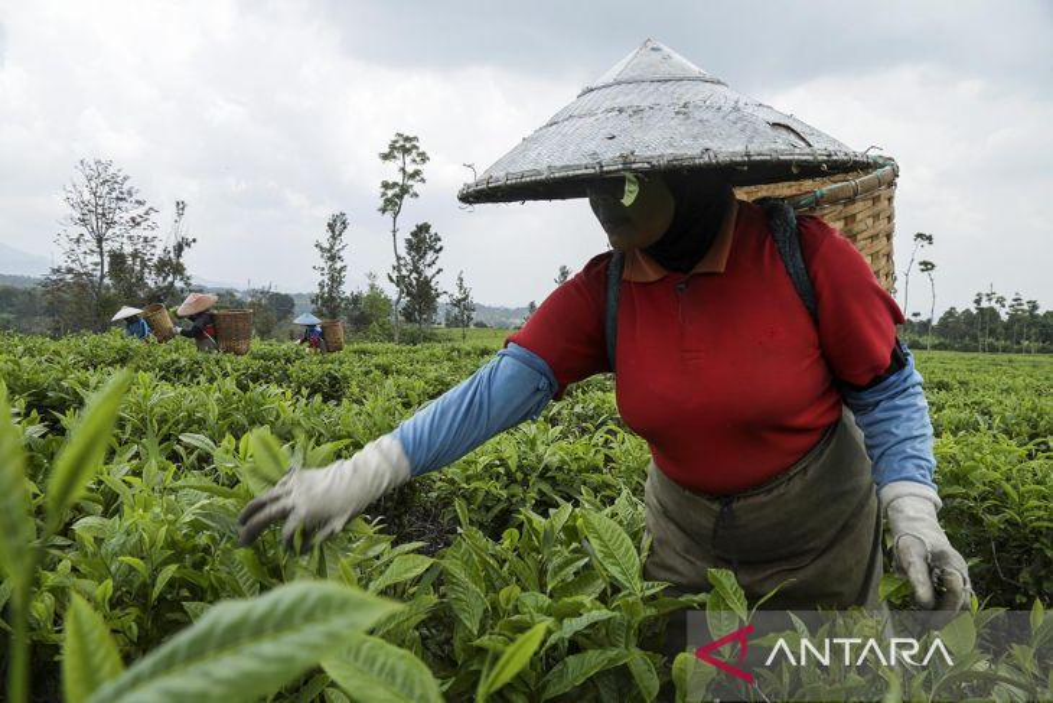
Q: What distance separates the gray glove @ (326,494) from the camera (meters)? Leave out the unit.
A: 1.16
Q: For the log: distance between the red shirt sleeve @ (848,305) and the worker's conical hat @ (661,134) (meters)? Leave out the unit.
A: 0.35
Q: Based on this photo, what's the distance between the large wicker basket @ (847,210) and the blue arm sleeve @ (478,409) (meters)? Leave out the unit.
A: 0.66
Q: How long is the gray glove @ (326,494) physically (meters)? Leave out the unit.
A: 0.21
